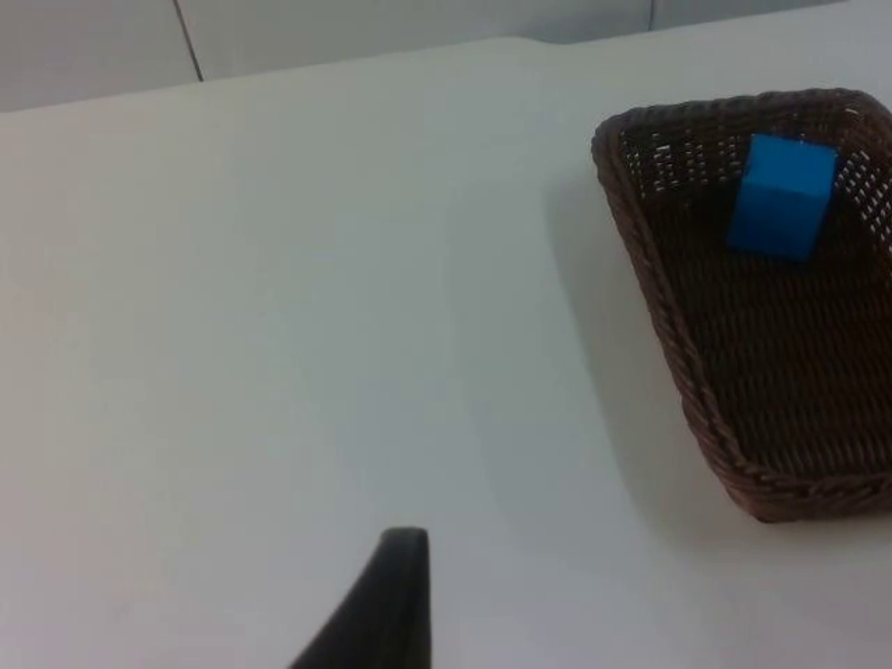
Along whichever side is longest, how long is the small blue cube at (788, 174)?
7 cm
